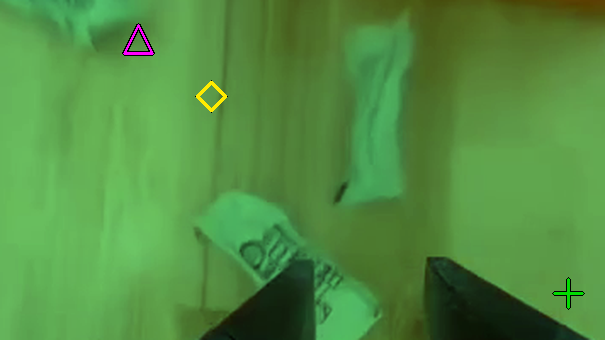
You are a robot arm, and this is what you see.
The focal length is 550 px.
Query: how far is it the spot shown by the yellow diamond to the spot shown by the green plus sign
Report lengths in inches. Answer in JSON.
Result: {"result_in": 5.2}
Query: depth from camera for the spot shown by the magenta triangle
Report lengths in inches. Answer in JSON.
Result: {"result_in": 7.0}
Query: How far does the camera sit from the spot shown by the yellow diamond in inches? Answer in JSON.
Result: {"result_in": 7.0}
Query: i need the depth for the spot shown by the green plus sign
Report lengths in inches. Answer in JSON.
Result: {"result_in": 6.9}
